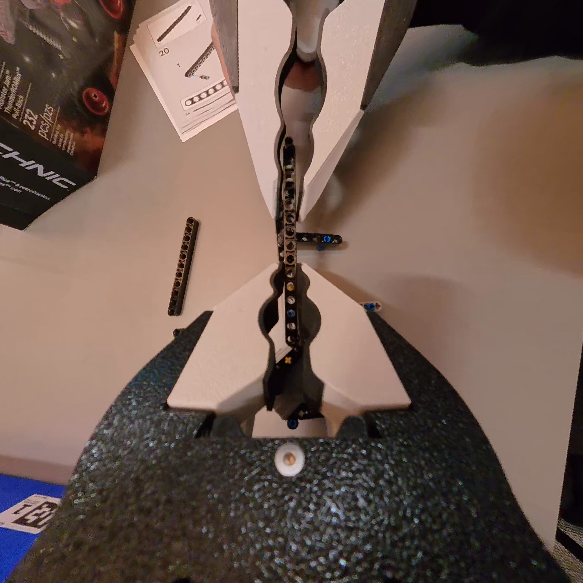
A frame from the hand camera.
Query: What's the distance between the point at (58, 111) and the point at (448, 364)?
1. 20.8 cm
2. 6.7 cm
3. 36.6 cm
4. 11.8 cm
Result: 3. 36.6 cm
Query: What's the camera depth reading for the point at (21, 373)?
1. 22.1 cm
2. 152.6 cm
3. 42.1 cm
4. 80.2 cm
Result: 1. 22.1 cm
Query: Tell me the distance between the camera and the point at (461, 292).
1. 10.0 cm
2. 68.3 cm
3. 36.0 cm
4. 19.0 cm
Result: 4. 19.0 cm
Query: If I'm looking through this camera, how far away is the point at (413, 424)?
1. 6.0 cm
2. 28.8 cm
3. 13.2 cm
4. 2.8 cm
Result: 1. 6.0 cm
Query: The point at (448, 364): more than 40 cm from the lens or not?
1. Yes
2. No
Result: 2. No
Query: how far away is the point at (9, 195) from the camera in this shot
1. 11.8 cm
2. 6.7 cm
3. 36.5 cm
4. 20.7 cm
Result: 4. 20.7 cm
